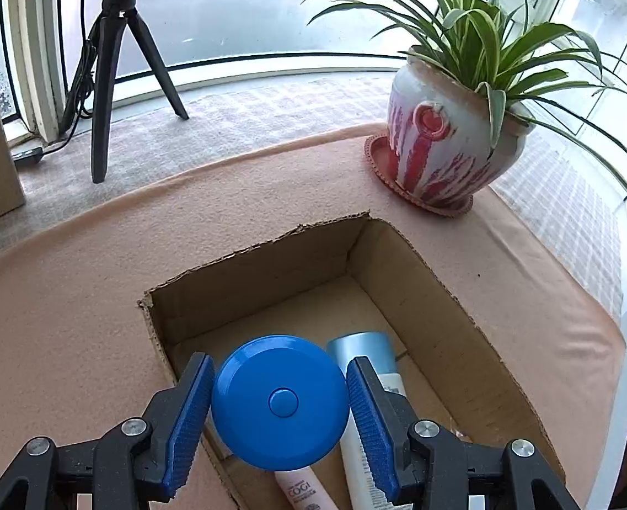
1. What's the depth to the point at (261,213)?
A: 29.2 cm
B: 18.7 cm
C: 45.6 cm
A
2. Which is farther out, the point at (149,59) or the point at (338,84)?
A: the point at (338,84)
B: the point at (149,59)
A
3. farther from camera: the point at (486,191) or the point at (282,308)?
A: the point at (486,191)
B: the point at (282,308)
A
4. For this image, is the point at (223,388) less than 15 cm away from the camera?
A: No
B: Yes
B
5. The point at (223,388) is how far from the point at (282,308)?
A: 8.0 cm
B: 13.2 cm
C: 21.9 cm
B
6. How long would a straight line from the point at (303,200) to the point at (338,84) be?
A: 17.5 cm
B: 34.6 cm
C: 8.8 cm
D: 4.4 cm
B
